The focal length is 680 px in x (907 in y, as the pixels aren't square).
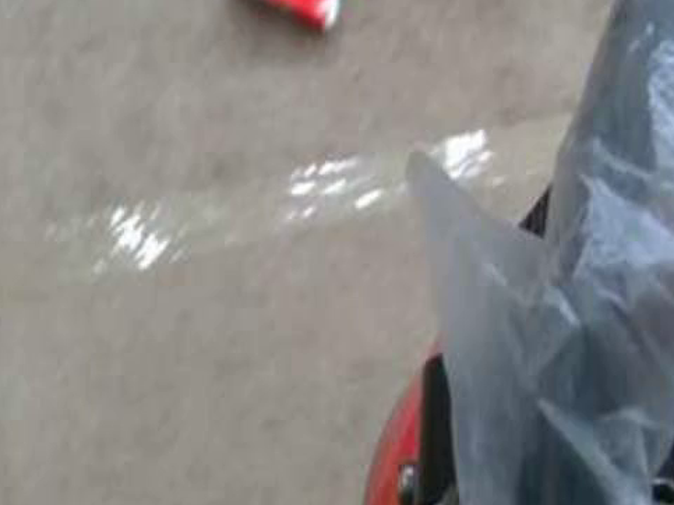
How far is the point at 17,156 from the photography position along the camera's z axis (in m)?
0.57

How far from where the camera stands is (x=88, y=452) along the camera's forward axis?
48.0 centimetres

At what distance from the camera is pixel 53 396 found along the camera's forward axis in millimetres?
496

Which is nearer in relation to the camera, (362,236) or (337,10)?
(362,236)

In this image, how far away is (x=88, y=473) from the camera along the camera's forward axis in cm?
47.4

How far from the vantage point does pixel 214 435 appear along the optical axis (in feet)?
1.59

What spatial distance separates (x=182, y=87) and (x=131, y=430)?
0.738ft

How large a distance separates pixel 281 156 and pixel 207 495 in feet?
0.70

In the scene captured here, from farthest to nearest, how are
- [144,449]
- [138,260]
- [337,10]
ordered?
[337,10] > [138,260] > [144,449]

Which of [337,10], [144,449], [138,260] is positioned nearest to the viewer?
[144,449]

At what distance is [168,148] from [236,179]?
0.06 meters

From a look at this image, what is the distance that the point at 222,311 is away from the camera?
0.52 metres

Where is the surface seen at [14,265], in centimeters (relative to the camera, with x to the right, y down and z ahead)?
(-22.6, 0.9, 53.5)

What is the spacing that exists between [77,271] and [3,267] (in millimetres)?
50

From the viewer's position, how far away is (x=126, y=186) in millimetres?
564

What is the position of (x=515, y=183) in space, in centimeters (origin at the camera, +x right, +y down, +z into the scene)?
(15.3, -4.5, 57.0)

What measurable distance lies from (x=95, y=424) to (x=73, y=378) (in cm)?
3.1

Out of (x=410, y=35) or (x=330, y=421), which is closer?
(x=330, y=421)

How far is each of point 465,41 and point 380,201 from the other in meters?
0.16

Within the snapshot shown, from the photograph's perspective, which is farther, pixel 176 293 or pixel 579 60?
pixel 579 60

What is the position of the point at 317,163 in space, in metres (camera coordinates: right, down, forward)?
(-0.012, -0.053, 0.575)

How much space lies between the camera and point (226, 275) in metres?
0.53

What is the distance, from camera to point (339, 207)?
0.56m
